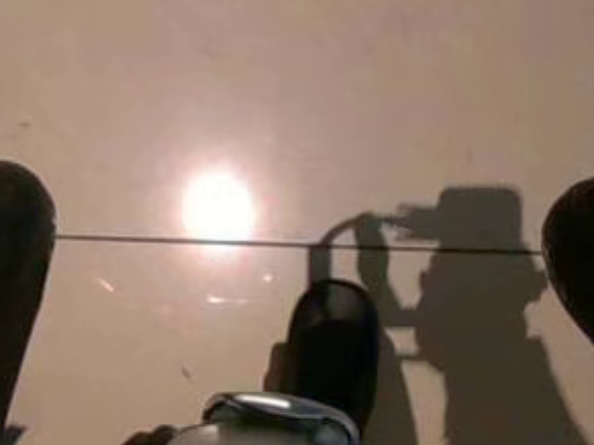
Looking through the camera, the spot at [211, 47] is about 637 mm away.
Going straight from the spot at [492, 315] to the spot at [233, 335] covers 197 mm.
The distance from the camera to the spot at [147, 66] is 639 mm.
A string stretched from the spot at [429, 147] to the spot at [147, 66] would measure 230 mm.
The distance from the spot at [211, 47] to the spot at [145, 223] is 148 mm.
From the viewpoint of this photo, the spot at [492, 315] is 633 mm away.
The camera sees the spot at [280, 25] at a depth of 636 mm.
